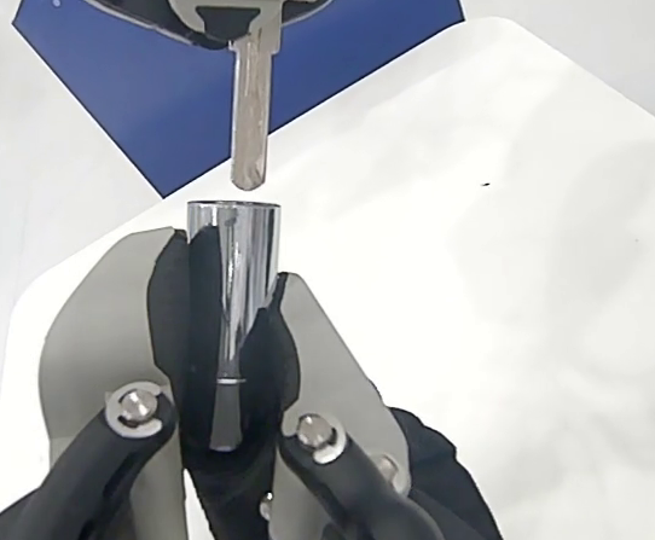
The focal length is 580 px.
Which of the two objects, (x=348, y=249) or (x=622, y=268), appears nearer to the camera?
(x=622, y=268)

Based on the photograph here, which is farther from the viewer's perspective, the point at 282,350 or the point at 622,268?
the point at 622,268

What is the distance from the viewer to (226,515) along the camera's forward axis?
0.110 metres

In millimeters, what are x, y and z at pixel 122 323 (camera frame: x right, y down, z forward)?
(-35, 9, 96)

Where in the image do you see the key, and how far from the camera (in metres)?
[247, 123], 0.118 metres

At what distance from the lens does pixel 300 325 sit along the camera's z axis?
0.362ft

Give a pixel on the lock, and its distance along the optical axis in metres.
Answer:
(236, 237), 0.111 metres

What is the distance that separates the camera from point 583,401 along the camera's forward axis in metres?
0.330

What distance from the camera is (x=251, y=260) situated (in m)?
0.111

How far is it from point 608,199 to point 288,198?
257 mm

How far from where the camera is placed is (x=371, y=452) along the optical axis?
9.0cm

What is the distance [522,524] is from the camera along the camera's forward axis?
30.3 cm

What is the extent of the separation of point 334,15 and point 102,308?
0.589 meters

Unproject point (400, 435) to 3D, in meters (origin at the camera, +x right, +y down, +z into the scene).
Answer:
(0.012, 0.027, 0.097)

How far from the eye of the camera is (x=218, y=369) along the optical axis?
0.361 feet

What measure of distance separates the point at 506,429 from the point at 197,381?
267mm

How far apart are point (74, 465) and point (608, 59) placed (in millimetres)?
1555

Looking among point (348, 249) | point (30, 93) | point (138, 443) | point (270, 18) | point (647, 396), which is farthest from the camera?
point (30, 93)

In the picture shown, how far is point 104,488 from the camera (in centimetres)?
7.2
